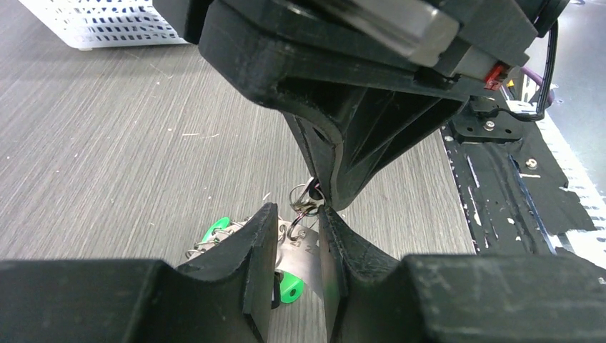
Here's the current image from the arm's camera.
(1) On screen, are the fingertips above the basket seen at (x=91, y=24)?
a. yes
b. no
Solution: b
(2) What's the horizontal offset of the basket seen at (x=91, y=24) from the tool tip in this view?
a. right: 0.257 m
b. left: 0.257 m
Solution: b
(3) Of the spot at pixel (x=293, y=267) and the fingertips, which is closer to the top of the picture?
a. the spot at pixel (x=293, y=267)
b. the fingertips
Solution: b
